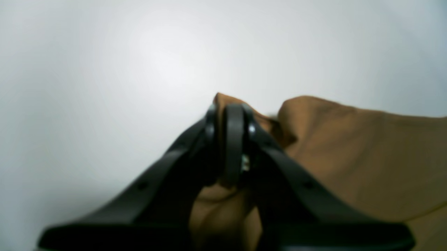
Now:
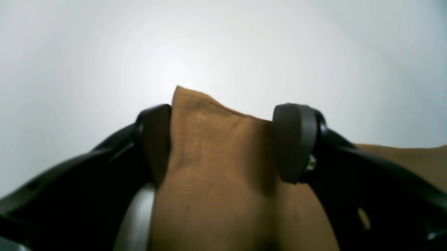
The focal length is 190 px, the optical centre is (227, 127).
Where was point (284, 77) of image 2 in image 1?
[262, 49]
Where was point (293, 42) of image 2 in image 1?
[269, 14]
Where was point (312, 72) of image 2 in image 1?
[290, 44]
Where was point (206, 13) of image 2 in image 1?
out of view
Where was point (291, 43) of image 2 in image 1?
[268, 15]
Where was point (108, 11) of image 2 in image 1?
out of view
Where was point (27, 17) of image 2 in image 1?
out of view
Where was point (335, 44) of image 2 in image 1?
[313, 16]
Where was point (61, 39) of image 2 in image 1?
[37, 14]
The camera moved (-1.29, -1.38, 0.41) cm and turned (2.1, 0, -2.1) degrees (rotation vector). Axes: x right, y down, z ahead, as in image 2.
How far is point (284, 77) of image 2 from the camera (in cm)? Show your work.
Match in image 1: (262, 49)
Lens distortion: small
Without the rotation = (262, 49) rotated by (-2.1, 0, 2.1) degrees = (264, 58)
Disparity in x = 264 − 284 = -20 px
Pixels from centre = 264 − 227 = 37 px
Depth = (focal length × move right − pixels from centre × move ahead) ÷ disparity = (190 × (-1.29) − 37 × 0.41) ÷ (-20) = (-245.1 − 15.17) ÷ (-20) = -260.27 ÷ (-20) = 13.0 cm
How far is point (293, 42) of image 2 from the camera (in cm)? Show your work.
Match in image 1: (269, 14)
Lens distortion: small
Without the rotation = (269, 14) rotated by (-2.1, 0, 2.1) degrees = (272, 25)
Disparity in x = 272 − 293 = -21 px
Pixels from centre = 272 − 227 = 45 px
Depth = (focal length × move right − pixels from centre × move ahead) ÷ disparity = (190 × (-1.29) − 45 × 0.41) ÷ (-21) = (-245.1 − 18.45) ÷ (-21) = -263.55 ÷ (-21) = 12.6 cm
